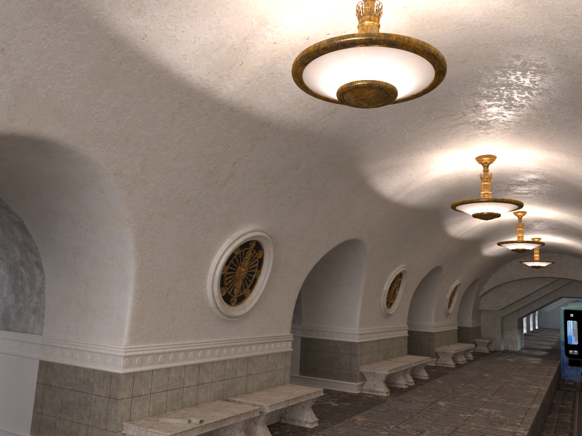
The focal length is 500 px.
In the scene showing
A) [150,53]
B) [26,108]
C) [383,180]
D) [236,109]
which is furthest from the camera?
[383,180]

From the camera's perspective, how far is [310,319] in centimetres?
1061

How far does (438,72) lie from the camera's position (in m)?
3.20

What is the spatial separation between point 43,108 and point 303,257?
470cm

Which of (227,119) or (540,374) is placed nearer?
(227,119)

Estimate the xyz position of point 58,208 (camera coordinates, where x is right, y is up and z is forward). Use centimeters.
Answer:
(-230, 10, 498)

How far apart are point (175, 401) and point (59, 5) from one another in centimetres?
410

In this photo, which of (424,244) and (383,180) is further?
(424,244)

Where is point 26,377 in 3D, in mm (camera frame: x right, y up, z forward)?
(-2930, -1766, 5582)

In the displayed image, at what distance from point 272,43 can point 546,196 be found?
25.0ft

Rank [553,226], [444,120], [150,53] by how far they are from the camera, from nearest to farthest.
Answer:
1. [150,53]
2. [444,120]
3. [553,226]

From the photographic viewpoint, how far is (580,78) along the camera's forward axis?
4309 mm

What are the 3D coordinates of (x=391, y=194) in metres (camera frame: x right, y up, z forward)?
(1.65, 0.39, 8.28)

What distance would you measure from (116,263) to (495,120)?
181 inches

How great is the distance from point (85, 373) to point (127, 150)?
2.43m

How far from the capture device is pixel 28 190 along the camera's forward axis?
16.2 feet

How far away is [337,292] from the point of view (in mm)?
10323

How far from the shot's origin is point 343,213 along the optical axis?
7809mm

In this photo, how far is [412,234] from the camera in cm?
1062

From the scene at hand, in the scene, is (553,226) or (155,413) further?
(553,226)

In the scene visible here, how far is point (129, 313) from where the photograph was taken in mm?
4978

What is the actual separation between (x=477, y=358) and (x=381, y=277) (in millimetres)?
9190

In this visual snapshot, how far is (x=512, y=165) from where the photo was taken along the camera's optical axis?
789 cm
